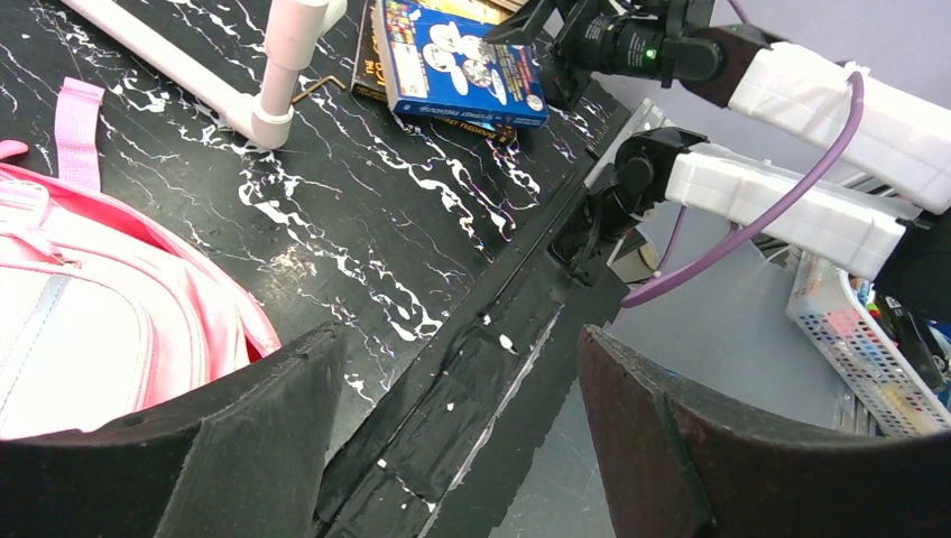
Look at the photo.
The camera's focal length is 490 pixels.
Measured along the approach axis, the fingertips are short of the pink strap near <81, 95> by 27.1cm.
The camera sees the bag near <130, 322> at a depth of 27.6cm.
In the photo, the bag near <130, 322> is found to the left of the gripper.
The horizontal offset in the image from the tool tip to the pink strap near <81, 95> is 30.5cm left.
